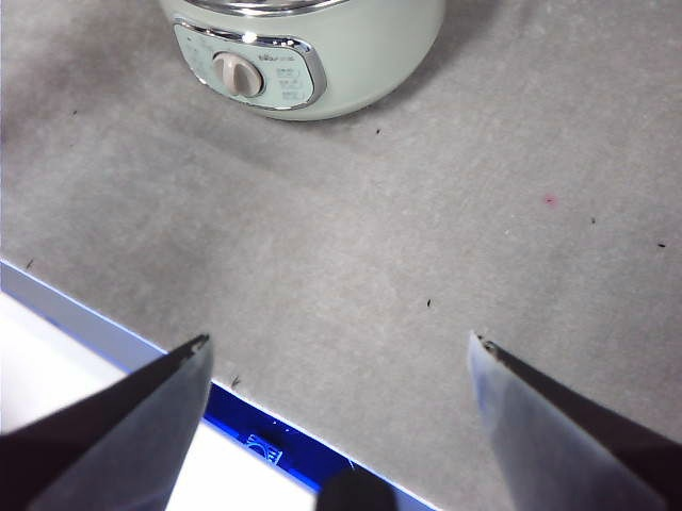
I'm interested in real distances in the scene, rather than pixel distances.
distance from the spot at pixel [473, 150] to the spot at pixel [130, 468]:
15.2 in
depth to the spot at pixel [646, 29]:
17.4 in
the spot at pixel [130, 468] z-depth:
3.4 in
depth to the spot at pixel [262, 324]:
15.2 in
